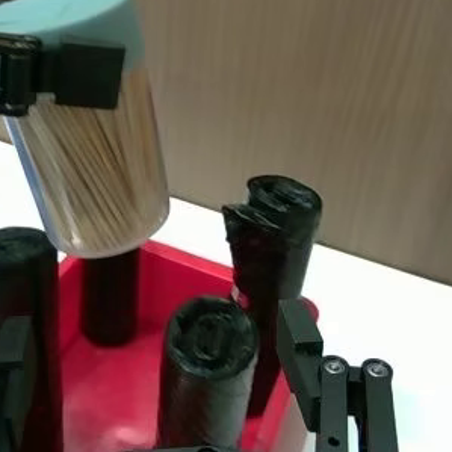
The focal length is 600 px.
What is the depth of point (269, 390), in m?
0.391
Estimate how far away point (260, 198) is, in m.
0.345
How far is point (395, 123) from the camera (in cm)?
49.6
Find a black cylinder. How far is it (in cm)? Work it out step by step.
Pixel: (210, 343)
Opposite edges: (161, 369), (251, 378)
Size in the image = √((251 − 161)² + (378 − 369)²) = 90 px
Physical size ≈ 3.8 cm
Depth = focal length × physical size ÷ size in the image = 600 × 3.8 ÷ 90 = 25.3 cm
